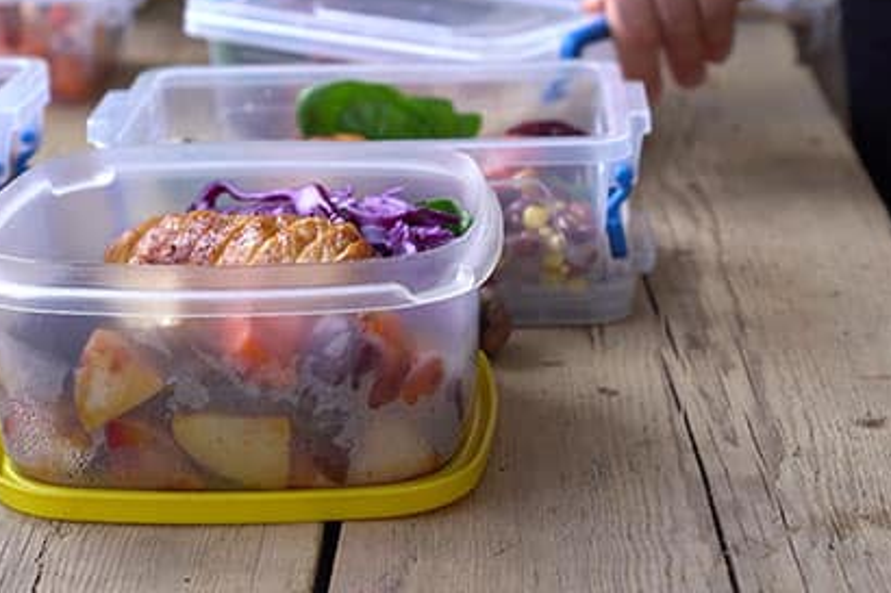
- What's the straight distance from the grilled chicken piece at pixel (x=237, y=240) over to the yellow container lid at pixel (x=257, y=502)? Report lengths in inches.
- 3.3 inches.
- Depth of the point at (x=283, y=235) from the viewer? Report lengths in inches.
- 37.0 inches.
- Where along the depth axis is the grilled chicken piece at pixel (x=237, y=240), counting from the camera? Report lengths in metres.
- 0.939 metres.
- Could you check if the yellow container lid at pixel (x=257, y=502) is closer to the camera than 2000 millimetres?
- Yes.
